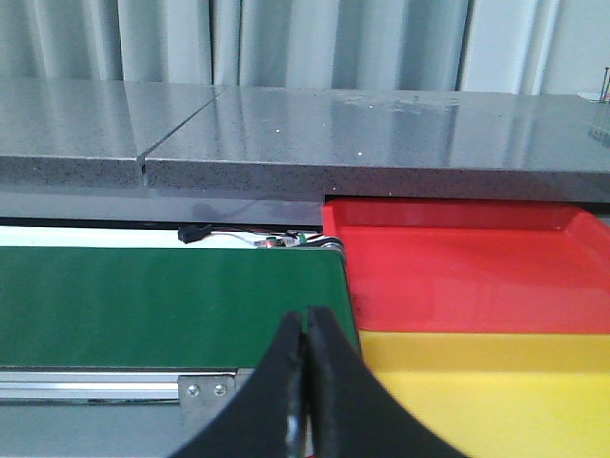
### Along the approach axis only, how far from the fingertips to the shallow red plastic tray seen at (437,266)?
372 millimeters

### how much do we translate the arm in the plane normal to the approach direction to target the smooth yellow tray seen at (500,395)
right by 144 millimeters and down by 178 millimeters

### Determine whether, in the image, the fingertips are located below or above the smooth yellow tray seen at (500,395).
above

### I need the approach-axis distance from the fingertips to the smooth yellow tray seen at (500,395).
189 millimeters

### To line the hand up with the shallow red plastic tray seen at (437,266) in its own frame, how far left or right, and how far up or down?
right by 143 millimeters and down by 162 millimeters

